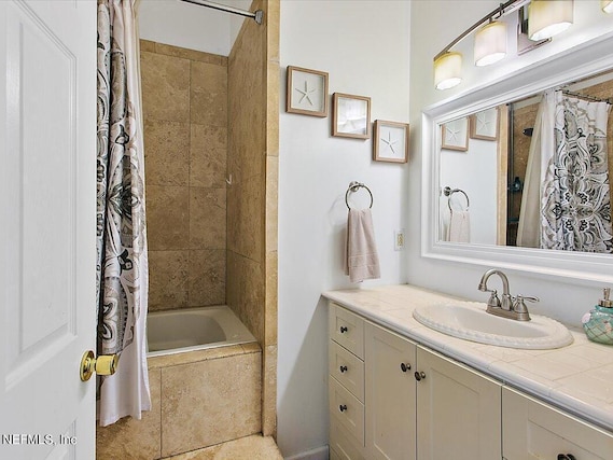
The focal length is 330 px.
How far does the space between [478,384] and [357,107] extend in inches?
58.5

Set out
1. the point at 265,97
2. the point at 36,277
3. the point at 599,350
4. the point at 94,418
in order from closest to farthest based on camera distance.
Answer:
1. the point at 36,277
2. the point at 94,418
3. the point at 599,350
4. the point at 265,97

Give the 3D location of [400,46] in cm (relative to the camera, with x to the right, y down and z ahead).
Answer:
(57, -111, 201)

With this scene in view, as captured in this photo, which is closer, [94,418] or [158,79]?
[94,418]

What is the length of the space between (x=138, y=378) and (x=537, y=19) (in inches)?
82.1

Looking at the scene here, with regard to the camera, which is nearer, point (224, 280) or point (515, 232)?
point (515, 232)

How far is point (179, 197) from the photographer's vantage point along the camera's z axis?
250 cm

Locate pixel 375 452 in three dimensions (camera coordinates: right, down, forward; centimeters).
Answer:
(29, 95, 141)

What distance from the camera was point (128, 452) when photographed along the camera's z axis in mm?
1448

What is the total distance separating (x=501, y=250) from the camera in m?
1.52

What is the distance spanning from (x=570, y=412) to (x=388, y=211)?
137cm

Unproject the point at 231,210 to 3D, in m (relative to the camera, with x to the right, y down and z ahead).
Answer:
(-0.56, -0.14, 2.46)

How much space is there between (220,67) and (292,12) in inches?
41.0

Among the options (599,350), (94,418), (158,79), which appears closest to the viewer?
(94,418)

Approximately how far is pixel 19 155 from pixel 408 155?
1.90m

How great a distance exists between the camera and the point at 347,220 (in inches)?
73.2

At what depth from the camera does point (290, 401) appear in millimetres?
1752

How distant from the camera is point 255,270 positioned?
1840 mm

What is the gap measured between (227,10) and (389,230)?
1.47m

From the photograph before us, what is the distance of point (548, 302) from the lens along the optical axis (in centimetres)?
131

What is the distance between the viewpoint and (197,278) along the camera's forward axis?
257 cm

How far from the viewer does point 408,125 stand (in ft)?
6.66

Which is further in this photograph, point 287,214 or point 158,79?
point 158,79
